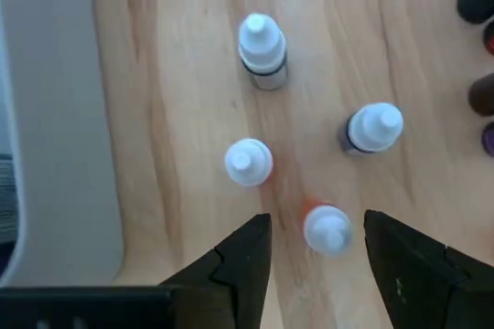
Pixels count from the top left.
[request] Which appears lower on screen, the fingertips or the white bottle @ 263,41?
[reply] The fingertips.
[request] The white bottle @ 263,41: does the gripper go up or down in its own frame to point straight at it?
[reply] Up.
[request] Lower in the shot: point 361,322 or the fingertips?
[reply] Point 361,322.
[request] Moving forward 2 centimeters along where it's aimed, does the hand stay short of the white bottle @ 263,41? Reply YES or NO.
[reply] NO.
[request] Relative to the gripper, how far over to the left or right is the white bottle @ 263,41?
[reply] 0.019 meters left.
